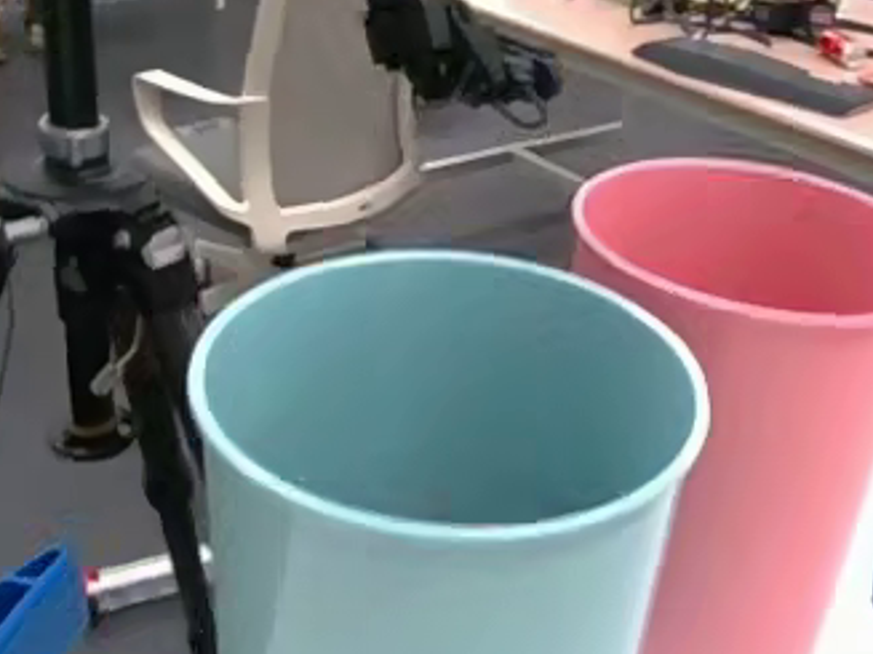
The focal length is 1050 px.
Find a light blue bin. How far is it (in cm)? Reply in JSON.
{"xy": [439, 553], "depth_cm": 26.8}
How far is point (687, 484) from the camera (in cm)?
43.3
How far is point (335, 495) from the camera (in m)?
0.421
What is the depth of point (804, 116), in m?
1.698
